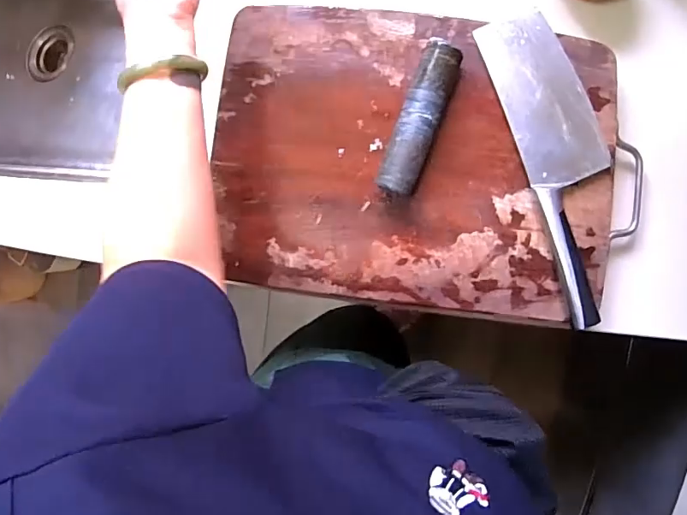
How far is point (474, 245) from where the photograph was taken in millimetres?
477

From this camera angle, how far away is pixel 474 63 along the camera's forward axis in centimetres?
47.0

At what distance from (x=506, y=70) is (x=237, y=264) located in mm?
319

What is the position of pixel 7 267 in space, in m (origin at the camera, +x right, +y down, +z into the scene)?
(-0.853, 0.030, 1.150)

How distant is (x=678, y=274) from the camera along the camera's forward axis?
0.486 m

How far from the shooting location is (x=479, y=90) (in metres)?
0.470

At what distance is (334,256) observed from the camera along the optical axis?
494mm

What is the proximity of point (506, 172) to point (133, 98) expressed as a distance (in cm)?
33.1

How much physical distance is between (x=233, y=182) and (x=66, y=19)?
624 millimetres

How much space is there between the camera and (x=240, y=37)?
0.499 m

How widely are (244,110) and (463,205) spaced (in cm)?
23.0

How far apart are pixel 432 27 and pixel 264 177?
221 millimetres

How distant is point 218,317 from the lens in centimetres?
30.2

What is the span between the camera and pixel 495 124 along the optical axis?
475 mm

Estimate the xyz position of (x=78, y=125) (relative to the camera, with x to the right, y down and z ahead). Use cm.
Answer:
(-44.5, -22.2, 79.1)

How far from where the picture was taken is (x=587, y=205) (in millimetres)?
461

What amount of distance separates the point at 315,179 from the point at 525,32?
25.4 cm

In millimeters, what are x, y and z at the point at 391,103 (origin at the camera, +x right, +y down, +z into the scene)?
(46, -145, 485)
